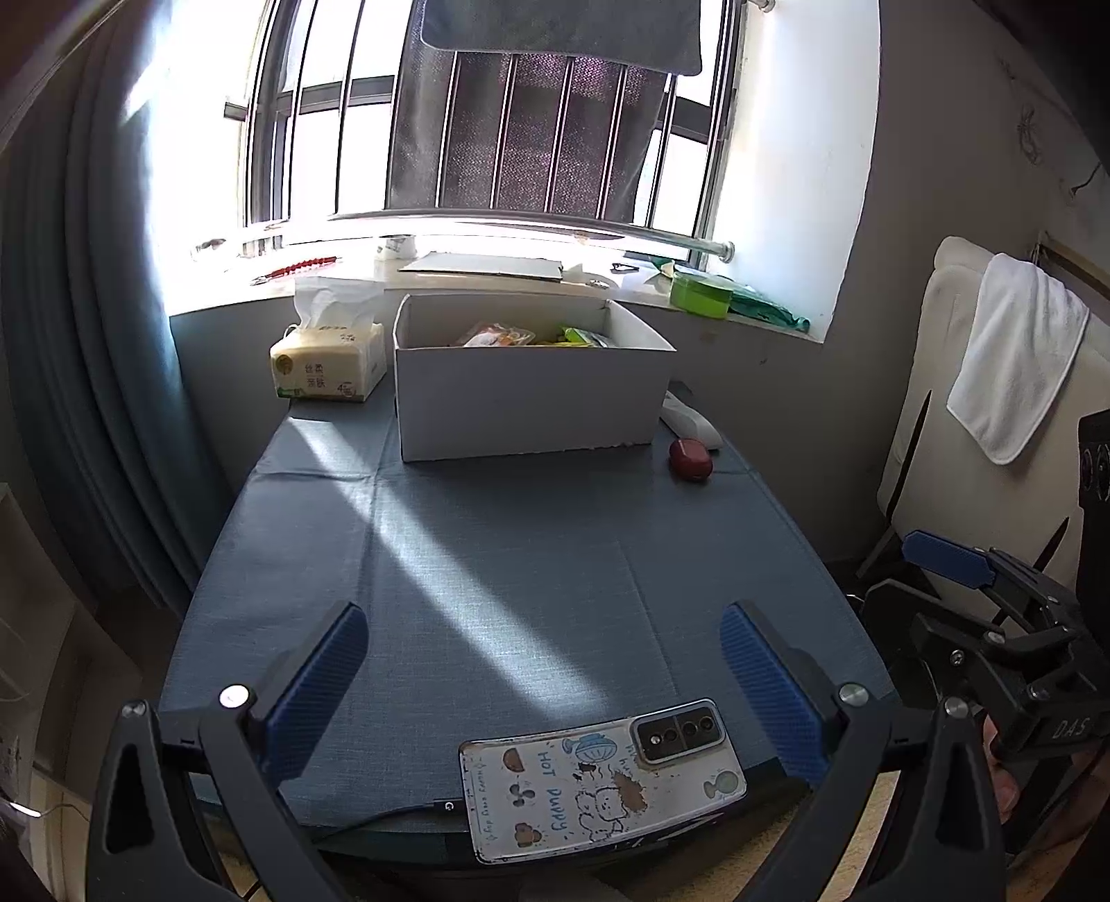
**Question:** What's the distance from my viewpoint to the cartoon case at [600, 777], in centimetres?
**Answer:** About 19.4 cm.

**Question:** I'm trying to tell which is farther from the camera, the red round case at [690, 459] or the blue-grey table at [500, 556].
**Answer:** The red round case is more distant.

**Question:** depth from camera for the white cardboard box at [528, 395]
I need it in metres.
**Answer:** Depth: 0.406 m.

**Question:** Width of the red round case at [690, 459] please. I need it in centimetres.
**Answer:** That'd be about 5.0 cm.

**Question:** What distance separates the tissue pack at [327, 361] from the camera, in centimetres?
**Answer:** About 45.6 cm from the camera.

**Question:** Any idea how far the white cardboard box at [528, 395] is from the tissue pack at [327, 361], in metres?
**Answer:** Looks like 0.262 m.

